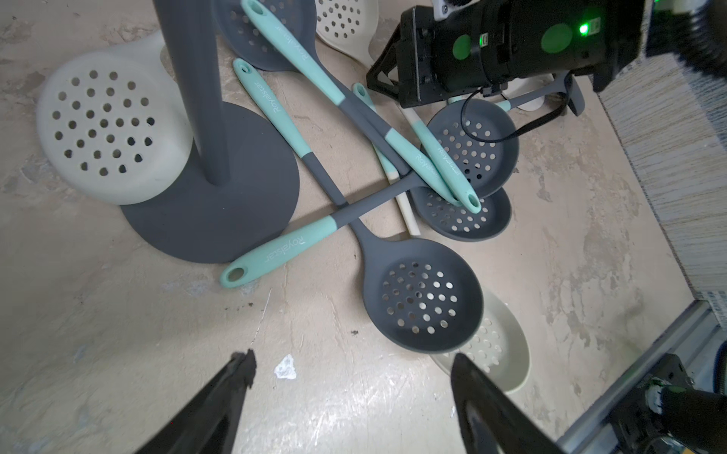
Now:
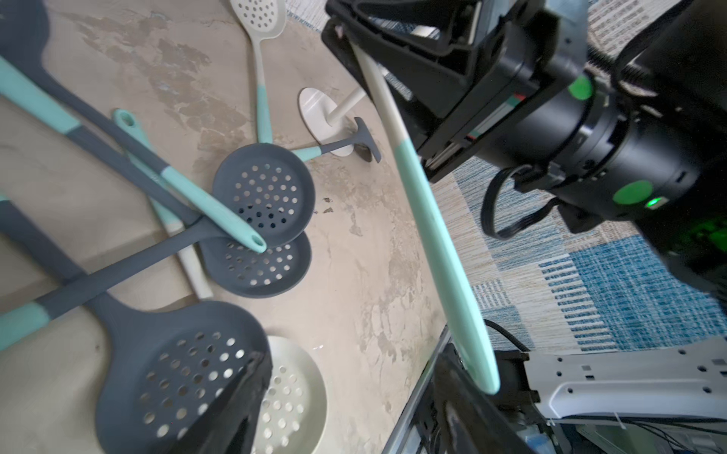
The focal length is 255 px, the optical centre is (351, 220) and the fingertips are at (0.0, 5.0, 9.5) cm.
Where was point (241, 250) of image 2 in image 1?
[439, 200]
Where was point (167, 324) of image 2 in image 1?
[393, 250]
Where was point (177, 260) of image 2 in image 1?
[396, 202]
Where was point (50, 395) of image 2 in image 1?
[336, 278]
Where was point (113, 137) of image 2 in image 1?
[354, 105]
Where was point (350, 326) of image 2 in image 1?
[535, 294]
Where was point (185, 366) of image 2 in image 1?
[408, 283]
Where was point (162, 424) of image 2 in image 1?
[399, 318]
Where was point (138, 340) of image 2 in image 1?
[377, 256]
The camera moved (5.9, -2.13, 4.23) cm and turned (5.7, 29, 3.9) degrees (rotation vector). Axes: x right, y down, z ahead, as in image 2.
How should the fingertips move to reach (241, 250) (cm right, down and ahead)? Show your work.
In image 1: (439, 200)
Lens distortion: small
Without the rotation = (439, 200) rotated by (-5.7, -29, -3.9) degrees = (306, 225)
Shift in x = 306 - 241 = 65 px
Pixels from centre = 306 - 351 = -45 px
Depth = (focal length * move right - pixels from centre * move ahead) / shift = (255 * 5.9 - (-45) * 4.23) / 65 = (1504.5 - (-190.35)) / 65 = 1694.85 / 65 = 26.1 cm
Right of the camera ~ -11.3 cm
Down from the camera ~ 2.9 cm
Offset = (right, down, depth) - fingertips = (-11.3, 2.9, 26.1) - (0.0, 5.0, 9.5) = (-11.3, -2.1, 16.6) cm
If I closed now, would that point be between the fingertips? no
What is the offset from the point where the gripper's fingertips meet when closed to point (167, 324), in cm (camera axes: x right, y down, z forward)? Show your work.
In image 1: (393, 250)
Lens distortion: small
Without the rotation = (393, 250) rotated by (-5.7, -29, -3.9) degrees = (263, 280)
Shift in x = 263 - 167 = 96 px
Pixels from centre = 263 - 351 = -88 px
Depth = (focal length * move right - pixels from centre * move ahead) / shift = (255 * 5.9 - (-88) * 4.23) / 96 = (1504.5 - (-372.24)) / 96 = 1876.74 / 96 = 19.5 cm
Right of the camera ~ -14.1 cm
Down from the camera ~ 7.5 cm
Offset = (right, down, depth) - fingertips = (-14.1, 7.5, 19.5) - (0.0, 5.0, 9.5) = (-14.1, 2.5, 10.0) cm
If I closed now, would that point be between the fingertips? no
